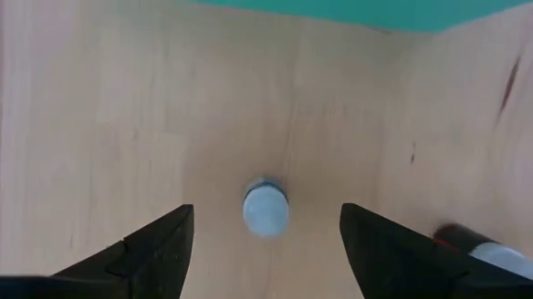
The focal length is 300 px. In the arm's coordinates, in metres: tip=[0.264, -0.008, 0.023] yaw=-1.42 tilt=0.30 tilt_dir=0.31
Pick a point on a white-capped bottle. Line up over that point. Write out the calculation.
White-capped bottle: pixel (266, 209)
Spot straight below the gripper: (270, 217)
Error right in the image ≈ -0.002 m
Error up in the image ≈ 0.002 m
Image right, in the arm's axes = (cos(yaw), sin(yaw)) = (cos(-1.42), sin(-1.42)) = (0.150, -0.989)
Image up, in the arm's axes = (-sin(yaw), cos(yaw)) = (0.989, 0.150)
Move = error right × image right + error up × image up = -0.002 × (0.150, -0.989) + 0.002 × (0.989, 0.150) = (0.002, 0.002) m
Target = tip + move = (0.264, -0.008) + (0.002, 0.002) = (0.266, -0.006) m
Distance to move = √(0.002² + 0.002²) = 0.003 m
Lined up to begin with (within 0.02 m)? 0.003 < 0.02, so yes
